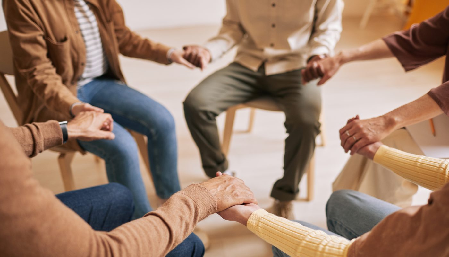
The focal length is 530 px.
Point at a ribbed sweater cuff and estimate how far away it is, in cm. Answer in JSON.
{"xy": [201, 199], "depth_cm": 134.2}
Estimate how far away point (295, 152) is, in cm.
189.0
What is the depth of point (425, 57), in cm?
181.7
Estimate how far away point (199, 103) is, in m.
1.930
